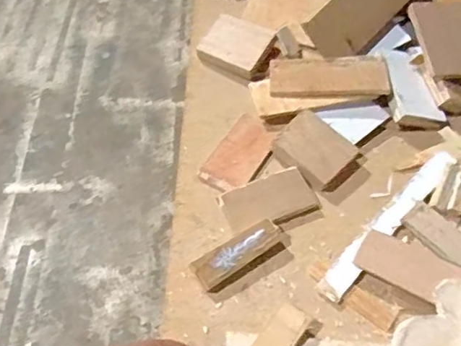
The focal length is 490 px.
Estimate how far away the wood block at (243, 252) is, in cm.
46.2
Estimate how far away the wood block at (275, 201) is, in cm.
49.1
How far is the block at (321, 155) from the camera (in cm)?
51.4
